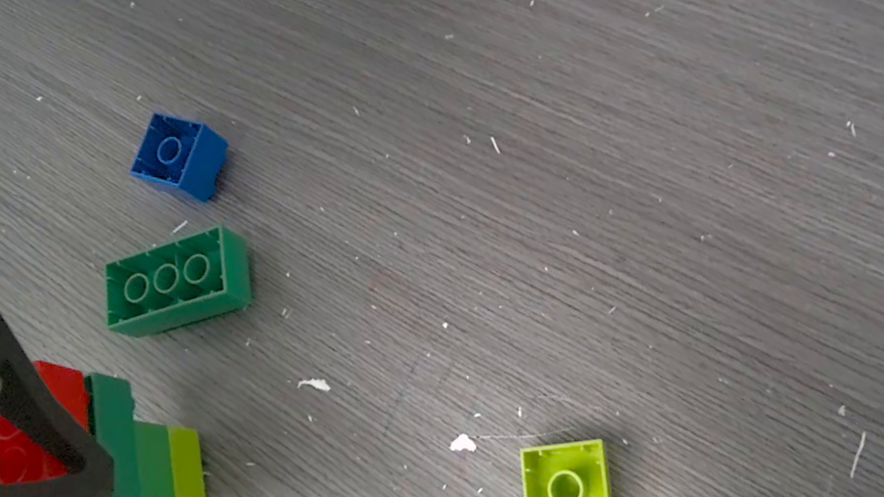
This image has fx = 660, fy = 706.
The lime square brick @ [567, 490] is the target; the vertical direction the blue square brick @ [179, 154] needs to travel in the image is down.
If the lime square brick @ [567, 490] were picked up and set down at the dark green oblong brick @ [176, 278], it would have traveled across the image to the left.
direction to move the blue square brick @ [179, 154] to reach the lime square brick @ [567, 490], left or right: right
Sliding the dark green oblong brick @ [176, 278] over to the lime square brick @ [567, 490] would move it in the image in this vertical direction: down.
